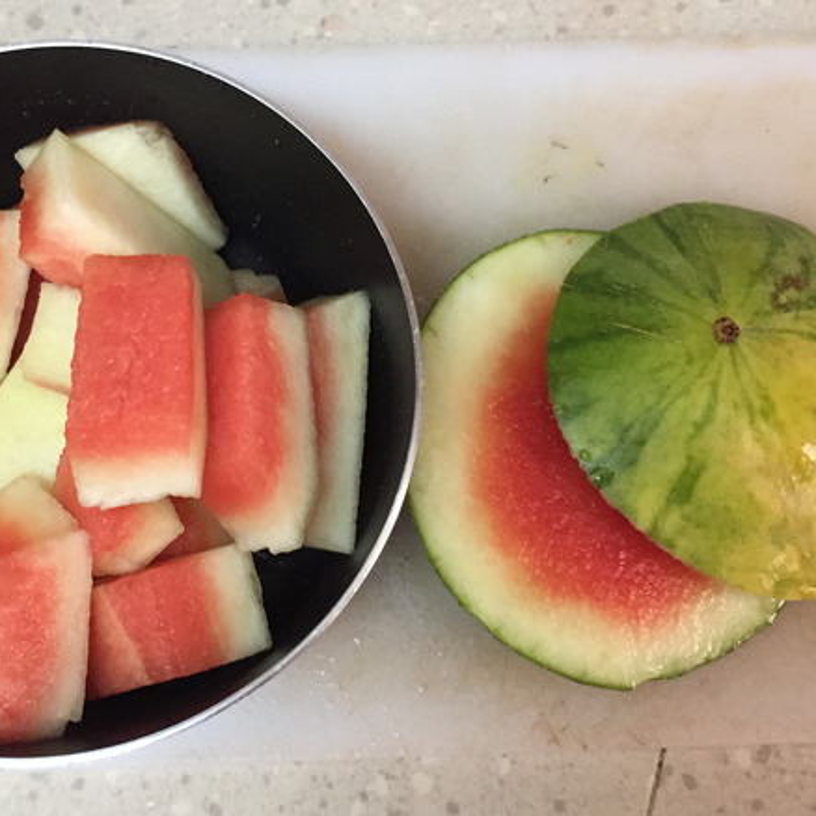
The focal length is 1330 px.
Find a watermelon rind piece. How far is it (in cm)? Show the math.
Pixel: (476, 518)
Opposite edges: (442, 295), (632, 686)
Apparent size = √((632 - 442)² + (686 - 295)²) = 435 px
Physical size ≈ 13.4 cm
Depth = focal length · physical size / apparent size = 1330 · 13.4 / 435 = 41.0 cm
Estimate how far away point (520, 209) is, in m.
0.48
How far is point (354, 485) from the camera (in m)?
0.41
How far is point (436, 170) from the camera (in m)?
0.48
